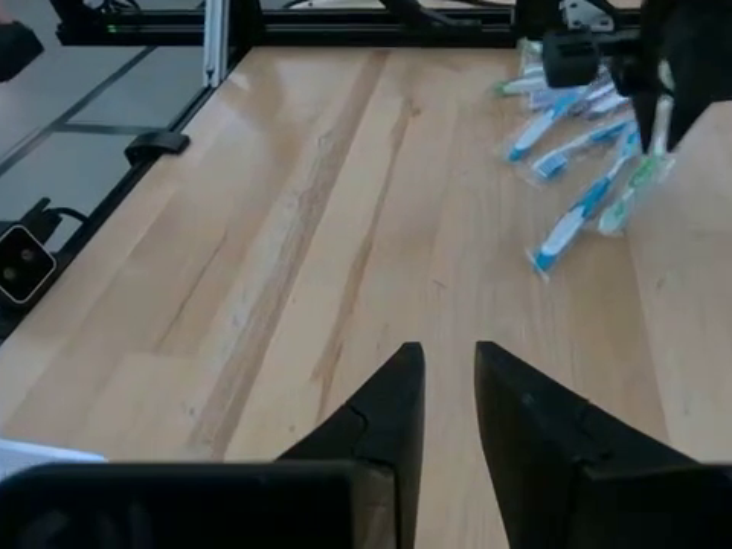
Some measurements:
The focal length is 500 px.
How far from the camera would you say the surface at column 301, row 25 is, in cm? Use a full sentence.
Measured from the camera, the surface at column 301, row 25 is 63.6cm away.
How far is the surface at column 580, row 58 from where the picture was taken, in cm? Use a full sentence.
Along the camera's viewing axis, the surface at column 580, row 58 is 31.3cm out.
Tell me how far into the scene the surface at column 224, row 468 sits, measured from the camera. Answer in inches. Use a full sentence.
Measured from the camera, the surface at column 224, row 468 is 1.4in away.
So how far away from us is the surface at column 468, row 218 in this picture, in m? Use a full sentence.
The surface at column 468, row 218 appears at a camera distance of 0.379m.
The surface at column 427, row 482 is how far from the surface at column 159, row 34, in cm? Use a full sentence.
The estimated distance from the surface at column 427, row 482 to the surface at column 159, row 34 is 67.6cm.
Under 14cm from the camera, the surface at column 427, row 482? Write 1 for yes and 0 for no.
0
